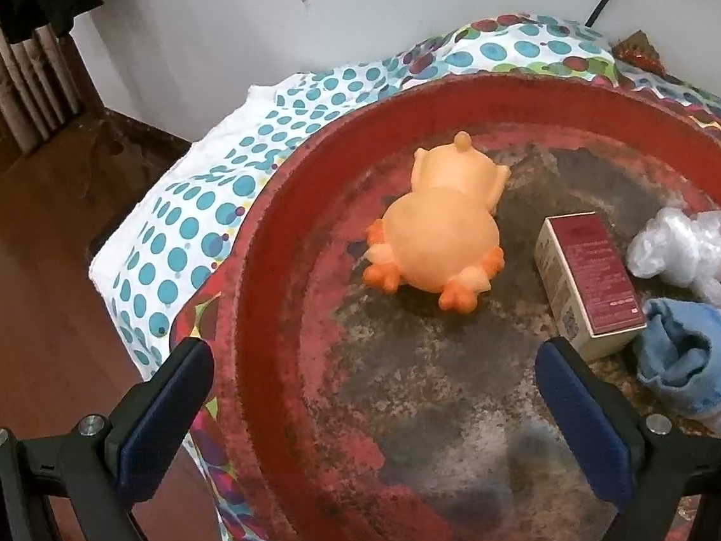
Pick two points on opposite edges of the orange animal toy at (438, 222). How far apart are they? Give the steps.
Real span ~ 5.1 cm
Endpoints: (400, 198), (503, 263)
Span in the image = sqrt((503 - 400)**2 + (263 - 198)**2) = 122 px
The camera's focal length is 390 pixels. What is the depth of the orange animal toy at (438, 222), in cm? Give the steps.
Depth = focal length * real span / span in the image = 390 * 5.1 / 122 = 16.3 cm
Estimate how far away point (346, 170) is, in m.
0.229
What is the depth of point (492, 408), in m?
0.141
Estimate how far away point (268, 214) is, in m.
0.174
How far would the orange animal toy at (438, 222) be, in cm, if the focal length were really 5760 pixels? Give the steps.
Depth = focal length * real span / span in the image = 5760 * 5.1 / 122 = 240.8 cm
